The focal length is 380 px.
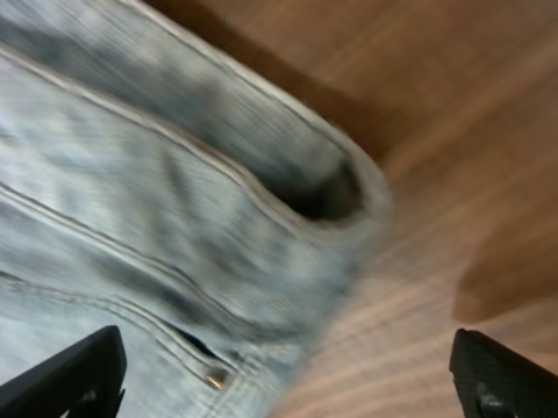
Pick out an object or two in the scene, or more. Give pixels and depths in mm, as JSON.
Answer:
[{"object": "pocket", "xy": [102, 273], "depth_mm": 130}]

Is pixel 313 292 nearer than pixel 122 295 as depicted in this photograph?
Yes

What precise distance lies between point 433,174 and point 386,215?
1.6 centimetres

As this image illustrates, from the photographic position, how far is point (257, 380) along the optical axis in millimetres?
130

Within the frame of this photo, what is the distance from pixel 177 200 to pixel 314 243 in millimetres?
40

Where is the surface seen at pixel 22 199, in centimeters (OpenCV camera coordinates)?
(-8.5, -0.3, 12.9)

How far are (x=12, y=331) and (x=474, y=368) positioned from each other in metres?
0.186

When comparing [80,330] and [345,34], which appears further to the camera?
[80,330]

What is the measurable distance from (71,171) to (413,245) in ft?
0.334

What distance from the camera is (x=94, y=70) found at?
10.2cm

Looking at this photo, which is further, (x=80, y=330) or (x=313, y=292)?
(x=80, y=330)

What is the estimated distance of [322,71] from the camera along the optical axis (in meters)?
0.087

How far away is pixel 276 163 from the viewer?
96 mm

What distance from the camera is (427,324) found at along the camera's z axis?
0.345 ft

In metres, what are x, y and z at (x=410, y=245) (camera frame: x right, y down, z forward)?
(0.035, 0.010, 0.097)

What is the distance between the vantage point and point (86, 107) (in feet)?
0.345

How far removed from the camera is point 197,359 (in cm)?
13.4

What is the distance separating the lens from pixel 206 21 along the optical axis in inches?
3.64
